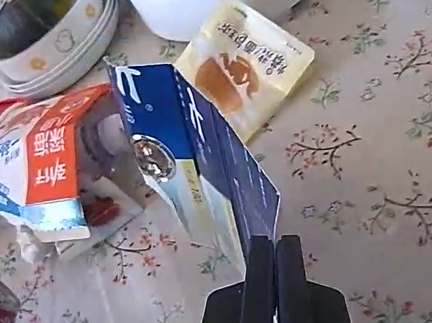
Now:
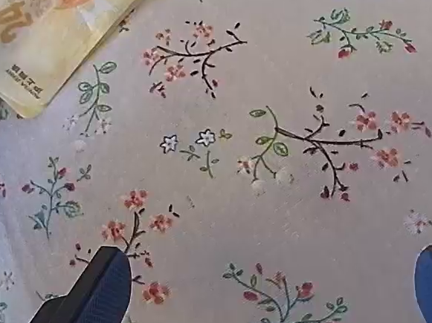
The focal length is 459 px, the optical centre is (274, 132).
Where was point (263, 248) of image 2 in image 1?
[377, 280]
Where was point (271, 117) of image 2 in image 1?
[381, 191]
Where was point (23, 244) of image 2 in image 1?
[192, 284]
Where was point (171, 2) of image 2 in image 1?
[303, 110]
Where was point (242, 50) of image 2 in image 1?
[359, 144]
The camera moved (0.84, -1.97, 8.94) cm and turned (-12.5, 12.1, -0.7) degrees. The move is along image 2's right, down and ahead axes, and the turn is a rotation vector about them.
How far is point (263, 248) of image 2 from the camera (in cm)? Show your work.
In image 1: (377, 280)
Lens distortion: too large to triangulate
Depth by eye ≈ 19.1 cm
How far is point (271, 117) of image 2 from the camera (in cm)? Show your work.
In image 1: (381, 191)
Lens distortion: small
Without the rotation = (381, 191) rotated by (12.5, -12.1, 0.7) degrees = (281, 91)
Shift in y = 91 - 117 = -26 px
Pixels from centre = 91 - 132 = -41 px
Depth = (focal length * move down - pixels from centre * move ahead) / shift = (459 * (-1.97) - (-41) * 8.94) / (-26) = (-904.23 - (-366.54)) / (-26) = -537.69 / (-26) = 20.7 cm
